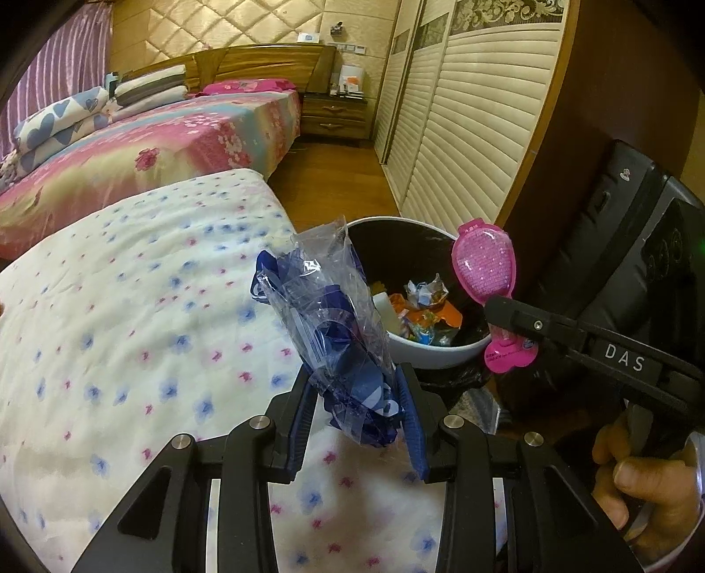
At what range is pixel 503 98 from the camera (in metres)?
0.48

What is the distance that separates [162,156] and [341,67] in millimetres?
1937

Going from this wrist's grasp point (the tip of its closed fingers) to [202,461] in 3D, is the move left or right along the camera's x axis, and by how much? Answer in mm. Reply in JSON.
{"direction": "left", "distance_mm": 44}

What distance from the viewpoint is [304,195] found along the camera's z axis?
125.1 cm

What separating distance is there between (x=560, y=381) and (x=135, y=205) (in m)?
0.85

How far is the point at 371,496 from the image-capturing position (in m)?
0.12

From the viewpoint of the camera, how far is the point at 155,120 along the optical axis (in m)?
0.66

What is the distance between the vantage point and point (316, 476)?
0.12 meters

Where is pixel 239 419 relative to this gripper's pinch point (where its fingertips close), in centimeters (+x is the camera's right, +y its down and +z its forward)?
(-6.2, 2.9, 0.1)

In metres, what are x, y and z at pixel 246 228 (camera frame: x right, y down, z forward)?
(-0.105, -0.069, 0.249)

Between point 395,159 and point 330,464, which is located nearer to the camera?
point 330,464

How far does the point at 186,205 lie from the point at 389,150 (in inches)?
65.36

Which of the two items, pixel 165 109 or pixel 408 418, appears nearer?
pixel 408 418

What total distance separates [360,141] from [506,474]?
2.36 metres

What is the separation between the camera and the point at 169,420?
0.12 metres

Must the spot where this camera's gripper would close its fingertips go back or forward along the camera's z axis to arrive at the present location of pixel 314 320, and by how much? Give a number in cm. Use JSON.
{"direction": "back", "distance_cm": 2.8}

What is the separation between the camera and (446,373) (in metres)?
0.25

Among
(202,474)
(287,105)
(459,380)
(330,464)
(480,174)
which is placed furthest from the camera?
(287,105)

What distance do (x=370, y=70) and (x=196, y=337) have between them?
2.42 m

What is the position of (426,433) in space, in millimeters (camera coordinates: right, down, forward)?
(21, 38, 74)

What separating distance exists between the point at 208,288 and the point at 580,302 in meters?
0.64

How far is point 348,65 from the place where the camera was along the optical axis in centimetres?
163.4

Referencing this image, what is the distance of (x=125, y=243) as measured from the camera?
8.72 inches

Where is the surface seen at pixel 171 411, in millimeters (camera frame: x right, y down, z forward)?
(-103, 62, 123)

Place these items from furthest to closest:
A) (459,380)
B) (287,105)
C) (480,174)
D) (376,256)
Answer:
(287,105) > (480,174) > (376,256) > (459,380)

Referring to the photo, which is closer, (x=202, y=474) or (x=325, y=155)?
(x=202, y=474)

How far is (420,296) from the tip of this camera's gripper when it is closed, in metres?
0.26
